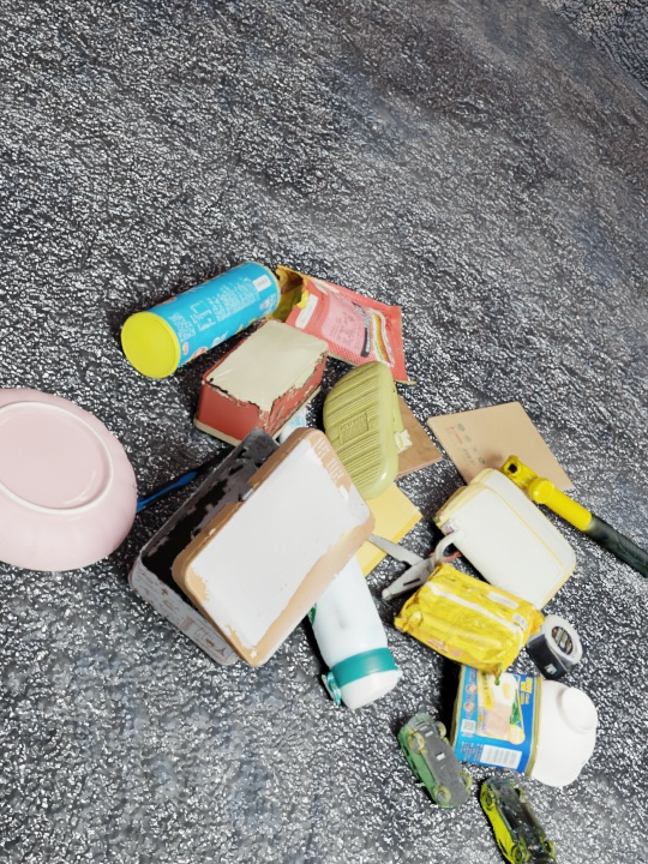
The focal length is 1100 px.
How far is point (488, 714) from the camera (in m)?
1.08
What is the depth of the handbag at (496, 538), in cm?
126.6
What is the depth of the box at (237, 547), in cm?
95.6
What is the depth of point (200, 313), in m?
1.18
